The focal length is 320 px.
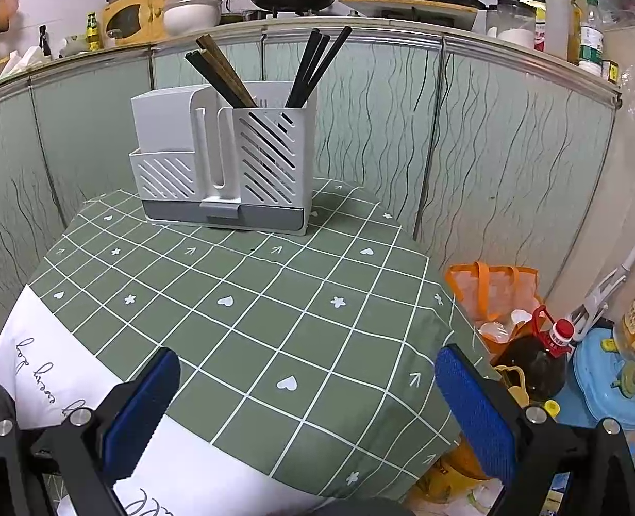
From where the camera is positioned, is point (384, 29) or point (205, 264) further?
point (384, 29)

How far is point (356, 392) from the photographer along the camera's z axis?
230mm

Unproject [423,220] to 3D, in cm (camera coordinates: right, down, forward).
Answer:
(27.2, -9.5, 77.7)

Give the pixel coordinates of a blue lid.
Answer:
(613,383)

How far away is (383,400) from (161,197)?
1.198 feet

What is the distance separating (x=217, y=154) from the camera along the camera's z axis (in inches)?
13.80

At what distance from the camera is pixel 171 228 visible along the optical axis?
40.6 cm

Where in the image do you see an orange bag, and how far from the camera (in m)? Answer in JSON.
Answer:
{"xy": [495, 290], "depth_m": 0.647}

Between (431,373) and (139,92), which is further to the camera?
(139,92)

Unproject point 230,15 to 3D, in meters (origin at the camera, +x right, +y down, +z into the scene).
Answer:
(-0.295, -0.856, 0.840)

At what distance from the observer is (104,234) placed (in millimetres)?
393

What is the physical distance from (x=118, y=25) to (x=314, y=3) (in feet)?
2.901

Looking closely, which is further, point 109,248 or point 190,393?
point 109,248

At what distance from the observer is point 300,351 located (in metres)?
0.261

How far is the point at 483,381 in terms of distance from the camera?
8.5 centimetres

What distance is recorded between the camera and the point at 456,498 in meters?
0.411

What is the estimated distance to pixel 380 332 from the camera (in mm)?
276

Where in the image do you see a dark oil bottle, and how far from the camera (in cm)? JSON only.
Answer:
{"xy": [541, 352], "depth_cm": 45.3}

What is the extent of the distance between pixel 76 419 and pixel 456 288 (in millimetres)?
683

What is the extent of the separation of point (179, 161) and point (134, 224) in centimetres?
14.0
